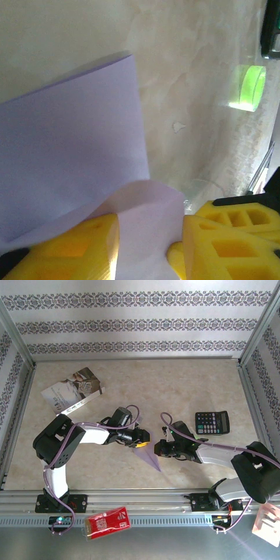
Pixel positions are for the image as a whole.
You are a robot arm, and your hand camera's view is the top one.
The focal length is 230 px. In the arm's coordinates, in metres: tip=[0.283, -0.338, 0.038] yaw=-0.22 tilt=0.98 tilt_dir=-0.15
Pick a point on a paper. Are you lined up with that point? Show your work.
Paper: pixel (54, 169)
Spot straight below the gripper: (123, 212)
Offset right in the image ~ -0.025 m
Offset up in the image ~ 0.030 m
Image right, in the arm's axes = (cos(yaw), sin(yaw)) = (cos(-0.22), sin(-0.22)) = (0.976, -0.218)
Image up, in the arm's axes = (-sin(yaw), cos(yaw)) = (0.218, 0.976)
Move = offset right * image right + offset up * image up = -0.025 * (0.976, -0.218) + 0.030 * (0.218, 0.976) = (-0.018, 0.035) m
Goal = tip + move = (0.283, -0.338) + (-0.018, 0.035) = (0.265, -0.303) m
Distance to move = sqrt((-0.018)**2 + 0.035**2) = 0.039 m
Lined up (within 0.02 m)? 0.039 >= 0.02, so no
